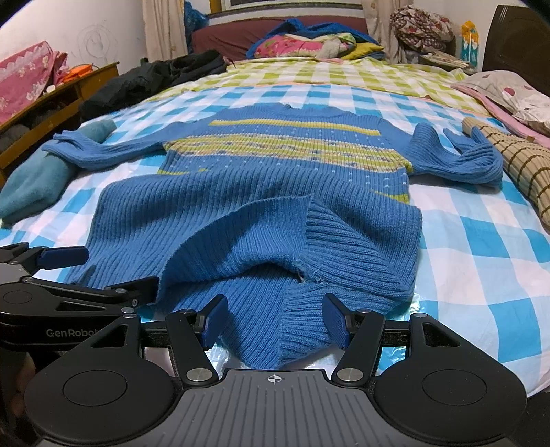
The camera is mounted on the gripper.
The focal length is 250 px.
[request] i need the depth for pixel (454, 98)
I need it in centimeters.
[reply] 62.7
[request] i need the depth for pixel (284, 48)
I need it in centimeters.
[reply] 150.7
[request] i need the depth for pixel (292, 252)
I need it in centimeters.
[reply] 19.2
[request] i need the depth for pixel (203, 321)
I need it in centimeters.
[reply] 9.1
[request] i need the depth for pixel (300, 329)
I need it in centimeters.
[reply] 15.7
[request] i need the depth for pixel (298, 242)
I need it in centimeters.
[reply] 20.0
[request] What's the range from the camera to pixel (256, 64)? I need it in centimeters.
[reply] 104.7
